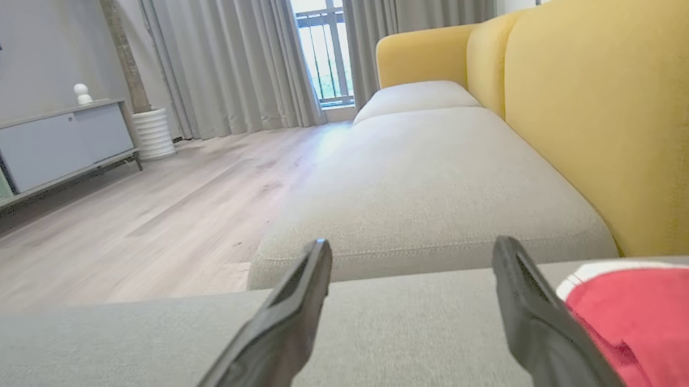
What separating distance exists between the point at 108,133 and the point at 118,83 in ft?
2.50

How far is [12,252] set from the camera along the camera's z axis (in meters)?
1.86

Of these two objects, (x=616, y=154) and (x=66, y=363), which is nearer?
(x=66, y=363)

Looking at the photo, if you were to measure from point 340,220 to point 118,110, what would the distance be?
273.2cm

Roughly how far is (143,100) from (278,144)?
109.3 cm

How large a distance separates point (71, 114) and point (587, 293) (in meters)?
2.89

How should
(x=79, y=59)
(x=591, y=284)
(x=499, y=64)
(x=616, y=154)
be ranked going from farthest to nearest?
(x=79, y=59) > (x=499, y=64) > (x=616, y=154) > (x=591, y=284)

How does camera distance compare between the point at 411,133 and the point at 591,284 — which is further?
the point at 411,133

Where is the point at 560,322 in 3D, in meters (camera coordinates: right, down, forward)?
(0.042, 0.025, 0.072)

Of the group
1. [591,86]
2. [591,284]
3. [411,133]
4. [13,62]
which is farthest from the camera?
[13,62]

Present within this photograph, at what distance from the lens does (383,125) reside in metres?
1.32

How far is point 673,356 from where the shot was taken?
0.526 ft

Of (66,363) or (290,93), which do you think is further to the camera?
(290,93)

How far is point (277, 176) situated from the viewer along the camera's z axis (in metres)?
2.34

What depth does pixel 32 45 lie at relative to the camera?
2716 mm

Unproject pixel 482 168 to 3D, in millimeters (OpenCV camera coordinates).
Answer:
(262, -49, 737)

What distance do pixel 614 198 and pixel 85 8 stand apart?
11.976 feet

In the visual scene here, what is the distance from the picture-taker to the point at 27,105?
2643 mm

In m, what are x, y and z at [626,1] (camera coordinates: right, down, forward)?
(0.417, -0.290, 0.549)

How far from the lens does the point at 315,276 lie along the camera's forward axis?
9.7cm

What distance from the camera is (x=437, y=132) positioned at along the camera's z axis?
106.6cm

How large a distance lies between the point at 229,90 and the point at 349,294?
375.6 cm

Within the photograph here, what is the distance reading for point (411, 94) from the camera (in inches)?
80.64
